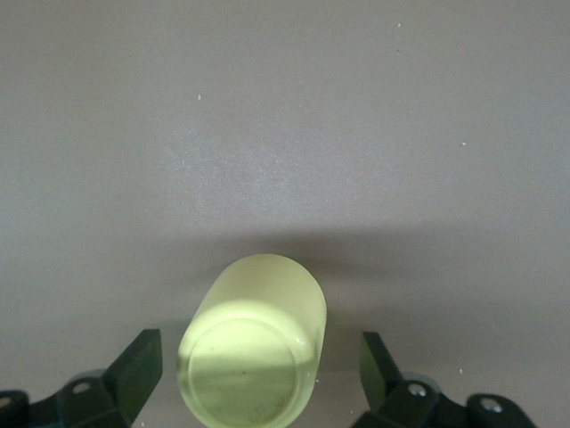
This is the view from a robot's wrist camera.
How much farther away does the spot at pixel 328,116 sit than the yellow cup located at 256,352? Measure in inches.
3.2 in
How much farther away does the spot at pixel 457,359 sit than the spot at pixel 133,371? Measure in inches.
3.4 in
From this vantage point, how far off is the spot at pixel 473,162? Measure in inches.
8.2 in
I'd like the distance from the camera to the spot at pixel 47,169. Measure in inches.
8.8 in
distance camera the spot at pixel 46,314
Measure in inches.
8.8 in
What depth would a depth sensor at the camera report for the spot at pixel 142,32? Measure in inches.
8.6 in
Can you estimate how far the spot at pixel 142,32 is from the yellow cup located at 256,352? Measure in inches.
8.1 in
